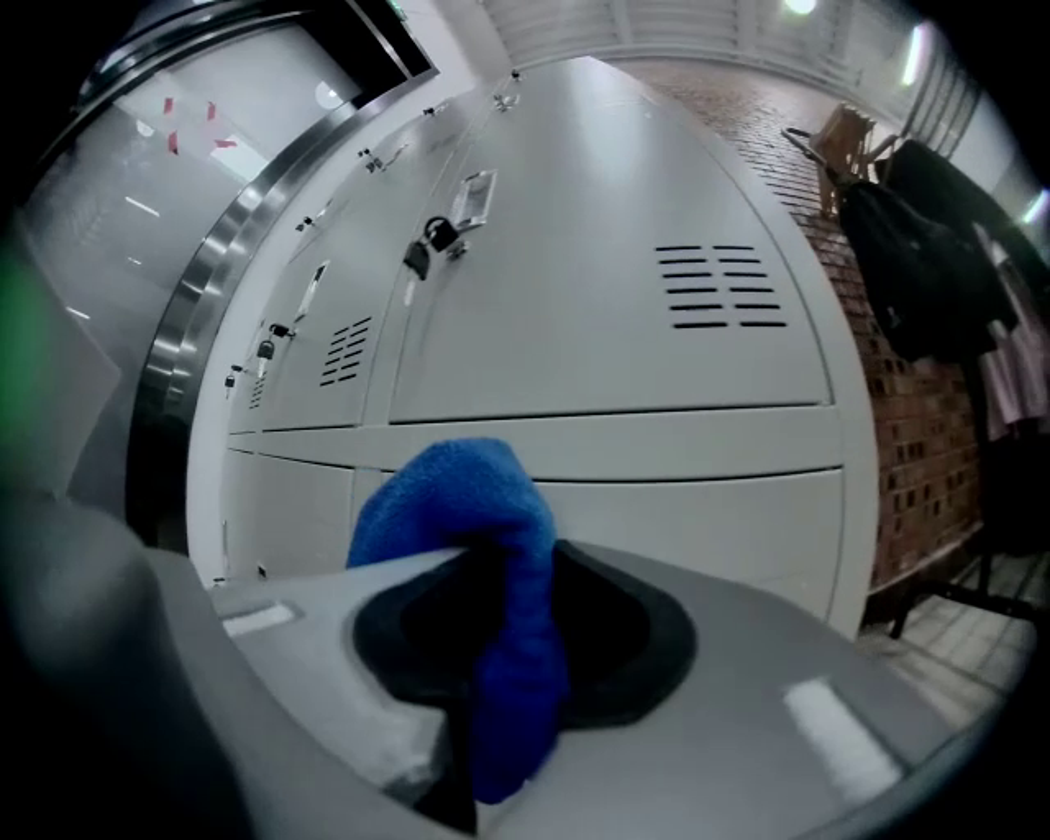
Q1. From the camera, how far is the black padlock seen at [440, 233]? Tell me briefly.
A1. Estimated at 150 mm.

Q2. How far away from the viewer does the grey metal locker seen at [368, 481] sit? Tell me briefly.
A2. I'd say 152 mm.

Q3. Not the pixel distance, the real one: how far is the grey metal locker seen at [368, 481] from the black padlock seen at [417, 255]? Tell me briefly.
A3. That's roughly 157 mm.

